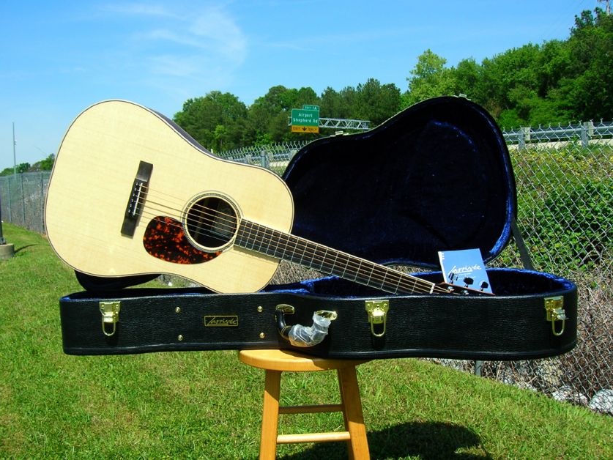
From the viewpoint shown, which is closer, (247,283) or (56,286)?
(247,283)

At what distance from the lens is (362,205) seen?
2443 millimetres

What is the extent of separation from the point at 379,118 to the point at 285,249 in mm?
65079

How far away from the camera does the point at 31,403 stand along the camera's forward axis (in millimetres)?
3351

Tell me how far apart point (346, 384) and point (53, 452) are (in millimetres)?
1755

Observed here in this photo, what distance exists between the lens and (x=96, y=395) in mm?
3462

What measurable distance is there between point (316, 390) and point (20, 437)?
65.7 inches

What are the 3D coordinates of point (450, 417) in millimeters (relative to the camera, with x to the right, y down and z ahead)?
(800, 1038, 3035)

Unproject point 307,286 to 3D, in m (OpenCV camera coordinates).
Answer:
(0.01, 0.24, 2.30)

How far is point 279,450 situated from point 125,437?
824 mm

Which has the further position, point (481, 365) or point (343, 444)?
point (481, 365)

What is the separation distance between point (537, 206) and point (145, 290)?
298 cm

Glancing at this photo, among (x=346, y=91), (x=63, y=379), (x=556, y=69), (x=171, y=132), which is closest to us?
(x=171, y=132)

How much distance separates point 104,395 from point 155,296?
6.42 feet

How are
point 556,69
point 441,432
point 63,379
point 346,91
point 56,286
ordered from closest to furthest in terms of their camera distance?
point 441,432
point 63,379
point 56,286
point 556,69
point 346,91

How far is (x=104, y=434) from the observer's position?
2.96 metres

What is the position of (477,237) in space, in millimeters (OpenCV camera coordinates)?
(751, 34, 2398)

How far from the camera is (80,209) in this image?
180 centimetres

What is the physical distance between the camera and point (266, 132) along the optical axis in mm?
69691

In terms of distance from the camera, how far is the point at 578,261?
149 inches

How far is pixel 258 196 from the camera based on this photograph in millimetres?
1875

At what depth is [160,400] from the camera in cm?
335

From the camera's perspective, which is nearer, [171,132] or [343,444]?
[171,132]
